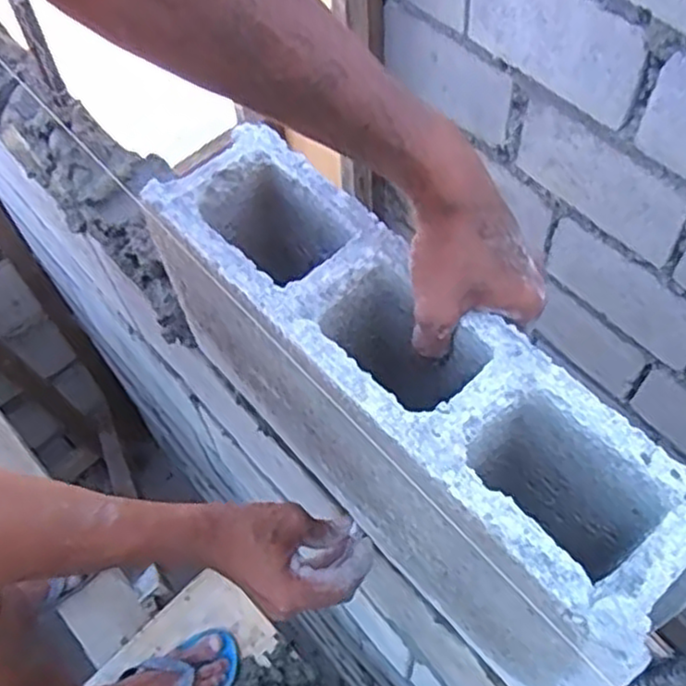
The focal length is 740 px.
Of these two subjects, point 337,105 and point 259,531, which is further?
point 259,531

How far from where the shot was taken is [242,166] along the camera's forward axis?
0.474m

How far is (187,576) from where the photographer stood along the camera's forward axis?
1.067 metres

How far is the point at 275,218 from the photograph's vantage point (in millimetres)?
507

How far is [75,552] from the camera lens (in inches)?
17.13

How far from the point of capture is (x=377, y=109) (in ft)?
1.124

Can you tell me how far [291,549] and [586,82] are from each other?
3.823 feet

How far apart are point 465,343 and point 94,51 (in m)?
1.159

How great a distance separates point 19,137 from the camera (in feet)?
2.581

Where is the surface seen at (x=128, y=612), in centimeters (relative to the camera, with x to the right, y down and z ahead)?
(-30.4, 38.3, 102.9)

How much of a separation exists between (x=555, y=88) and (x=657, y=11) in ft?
0.888

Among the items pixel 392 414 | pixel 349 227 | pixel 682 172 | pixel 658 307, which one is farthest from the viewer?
pixel 658 307

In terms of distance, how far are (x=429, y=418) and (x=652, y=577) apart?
0.409 ft

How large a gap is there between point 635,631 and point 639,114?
1.195m

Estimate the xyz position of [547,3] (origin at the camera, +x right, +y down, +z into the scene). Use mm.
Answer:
(366, -604, 1344)

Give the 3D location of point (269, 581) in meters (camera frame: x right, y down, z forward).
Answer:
(-0.050, 0.161, 0.490)

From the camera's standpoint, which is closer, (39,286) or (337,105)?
(337,105)

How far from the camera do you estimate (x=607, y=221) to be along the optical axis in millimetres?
1509

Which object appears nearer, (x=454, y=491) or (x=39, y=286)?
(x=454, y=491)

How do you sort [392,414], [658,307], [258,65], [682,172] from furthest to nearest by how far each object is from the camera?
[658,307] → [682,172] → [392,414] → [258,65]

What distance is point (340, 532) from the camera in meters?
0.545

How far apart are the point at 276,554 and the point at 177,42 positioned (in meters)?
0.329

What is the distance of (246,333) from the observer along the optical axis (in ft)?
1.517
